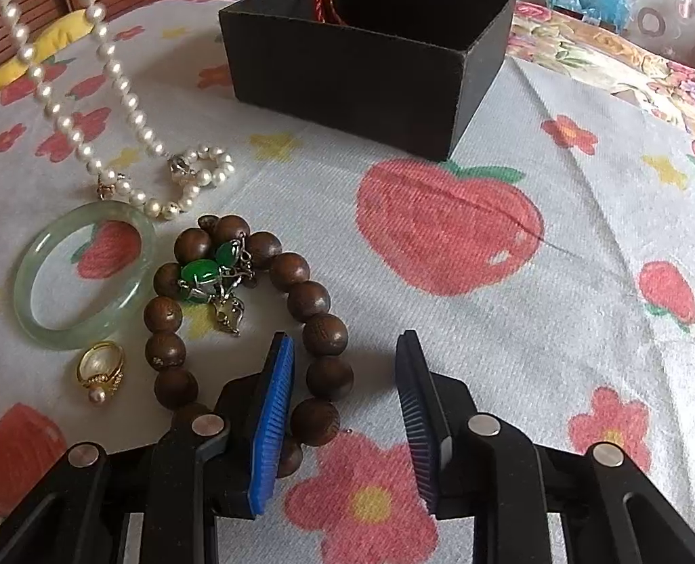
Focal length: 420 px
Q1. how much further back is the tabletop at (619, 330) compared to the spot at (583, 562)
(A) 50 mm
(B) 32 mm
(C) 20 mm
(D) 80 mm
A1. (D)

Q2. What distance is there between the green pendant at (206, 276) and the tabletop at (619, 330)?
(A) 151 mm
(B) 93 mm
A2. (A)

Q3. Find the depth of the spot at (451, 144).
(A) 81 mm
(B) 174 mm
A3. (B)

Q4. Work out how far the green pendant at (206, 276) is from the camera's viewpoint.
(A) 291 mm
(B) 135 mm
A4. (B)

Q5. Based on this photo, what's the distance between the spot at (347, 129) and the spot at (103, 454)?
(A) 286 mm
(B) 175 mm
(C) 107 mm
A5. (B)

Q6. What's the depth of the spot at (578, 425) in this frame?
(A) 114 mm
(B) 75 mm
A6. (A)

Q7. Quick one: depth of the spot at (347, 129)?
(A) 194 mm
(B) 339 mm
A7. (A)

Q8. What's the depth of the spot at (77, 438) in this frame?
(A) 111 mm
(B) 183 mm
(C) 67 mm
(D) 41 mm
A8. (A)

